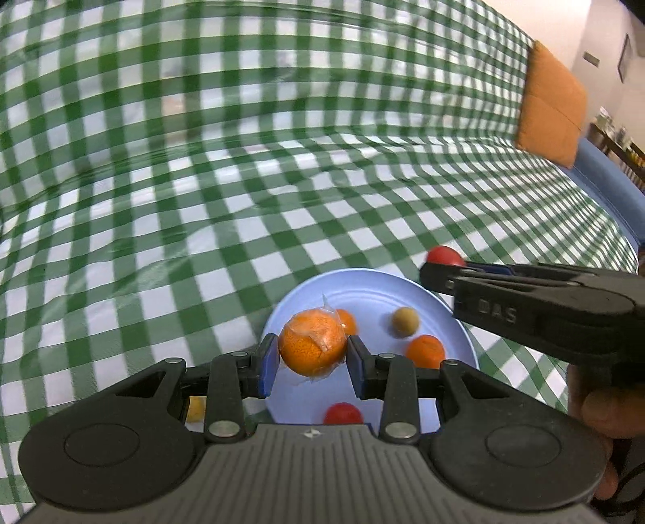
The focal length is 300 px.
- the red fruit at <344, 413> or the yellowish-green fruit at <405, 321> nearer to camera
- Between the yellowish-green fruit at <405, 321> and the red fruit at <344, 413>, the nearer to the camera turns out to be the red fruit.
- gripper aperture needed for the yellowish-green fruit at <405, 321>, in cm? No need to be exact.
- The real width of the yellowish-green fruit at <405, 321> is roughly 3 centimetres.
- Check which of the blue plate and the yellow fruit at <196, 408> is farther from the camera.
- Measured from the camera, the farther of the blue plate and the yellow fruit at <196, 408> is the blue plate.
